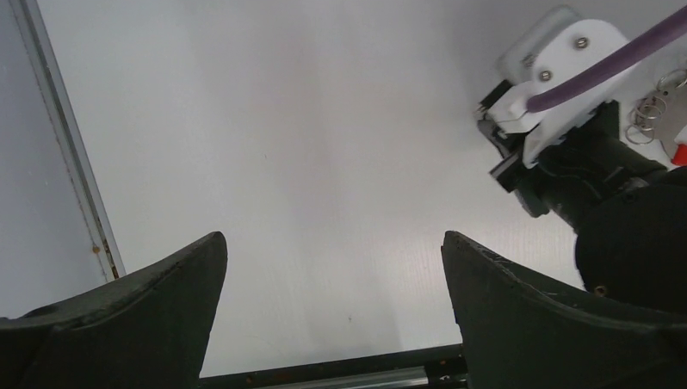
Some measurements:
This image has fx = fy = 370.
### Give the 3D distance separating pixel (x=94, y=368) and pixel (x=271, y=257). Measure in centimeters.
The direct distance between pixel (x=94, y=368) and pixel (x=271, y=257) works out to 32.2cm.

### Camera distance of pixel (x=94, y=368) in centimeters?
Pixel (x=94, y=368) sits 6.8cm from the camera.

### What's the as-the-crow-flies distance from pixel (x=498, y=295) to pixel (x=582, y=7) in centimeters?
Measured point to point, pixel (x=498, y=295) and pixel (x=582, y=7) are 34.6cm apart.

